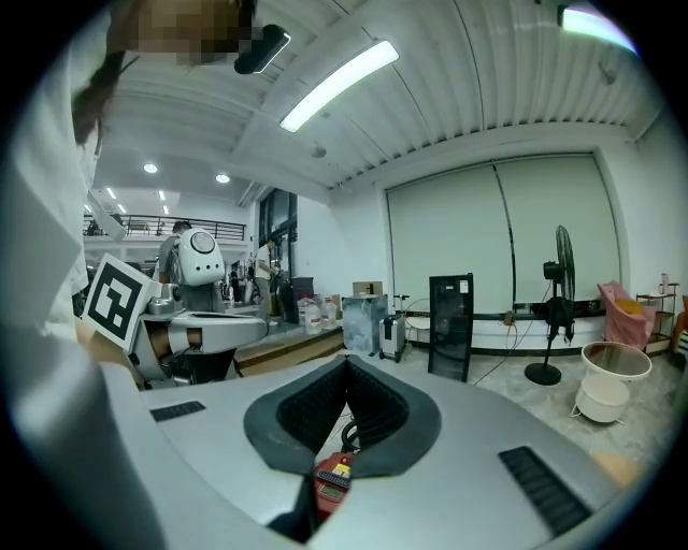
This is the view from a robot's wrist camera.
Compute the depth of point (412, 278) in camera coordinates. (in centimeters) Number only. 254
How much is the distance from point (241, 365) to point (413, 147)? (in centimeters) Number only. 382
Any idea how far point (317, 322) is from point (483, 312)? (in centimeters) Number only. 259
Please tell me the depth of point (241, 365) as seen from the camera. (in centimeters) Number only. 156
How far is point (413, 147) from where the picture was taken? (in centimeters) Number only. 200
